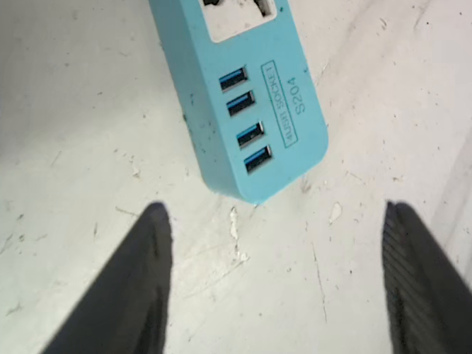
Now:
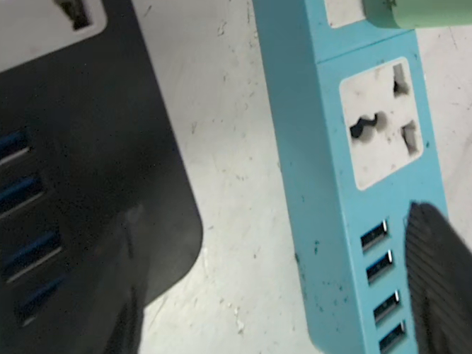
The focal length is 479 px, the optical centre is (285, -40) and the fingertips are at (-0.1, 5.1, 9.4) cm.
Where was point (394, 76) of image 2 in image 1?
out of view
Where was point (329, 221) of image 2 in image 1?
[193, 71]
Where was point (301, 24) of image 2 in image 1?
out of view
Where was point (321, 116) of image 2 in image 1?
out of view
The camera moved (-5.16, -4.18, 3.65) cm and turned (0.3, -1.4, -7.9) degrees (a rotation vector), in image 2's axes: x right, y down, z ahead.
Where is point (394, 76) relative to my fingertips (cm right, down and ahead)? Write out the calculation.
Match in image 1: out of view, so can't triangulate
Estimated depth ≈ 17.6 cm
Right of the camera ≈ 4.0 cm
Down from the camera ≈ 4.0 cm
From the fingertips = (right, down, depth) − fingertips = (4.0, 4.0, 17.6) − (-0.1, 5.1, 9.4) = (4.1, -1.1, 8.2) cm
Between the fingers? no
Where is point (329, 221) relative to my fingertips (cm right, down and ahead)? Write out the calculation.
Match in image 1: (193, 71)
Lens distortion: small
Without the rotation = (193, 71) rotated by (-0.3, 1.4, 7.9) degrees = (190, 60)
Shift in y = 60 − 221 = -161 px
Pixels from centre = 60 − (-40) = 100 px
Depth = (focal length × move down − pixels from centre × move ahead) / shift = (479 × (-4.18) − 100 × 3.65) / (-161) = (-2002.22 − 365) / (-161) = -2367.22 / (-161) = 14.7 cm
Right of the camera ≈ 1.3 cm
Down from the camera ≈ 7.5 cm
From the fingertips = (right, down, depth) − fingertips = (1.3, 7.5, 14.7) − (-0.1, 5.1, 9.4) = (1.4, 2.4, 5.3) cm
Between the fingers? no
